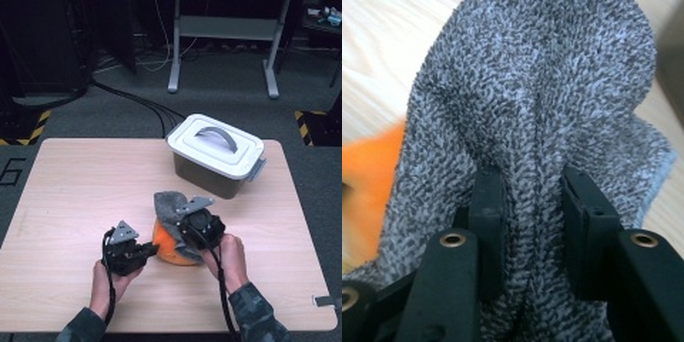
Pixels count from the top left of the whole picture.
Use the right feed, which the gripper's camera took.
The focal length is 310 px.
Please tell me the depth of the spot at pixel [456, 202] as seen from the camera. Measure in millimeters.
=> About 97 mm from the camera.
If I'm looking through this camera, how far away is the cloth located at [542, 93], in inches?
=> It's about 3.9 in away.
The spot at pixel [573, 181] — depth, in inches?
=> Somewhere near 3.6 in.
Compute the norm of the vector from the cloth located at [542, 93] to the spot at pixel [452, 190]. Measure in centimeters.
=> Close to 4.2 cm.
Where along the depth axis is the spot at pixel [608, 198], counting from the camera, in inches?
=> Close to 4.2 in.
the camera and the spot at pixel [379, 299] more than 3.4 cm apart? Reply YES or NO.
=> YES
